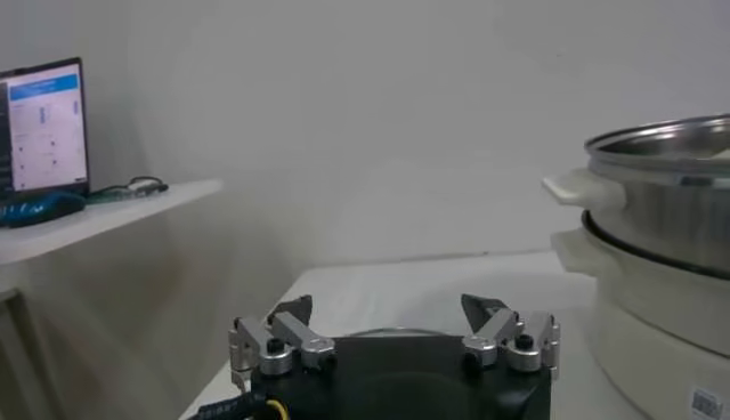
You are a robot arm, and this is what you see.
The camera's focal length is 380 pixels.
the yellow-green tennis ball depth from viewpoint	no yellow-green tennis ball visible
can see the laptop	Y
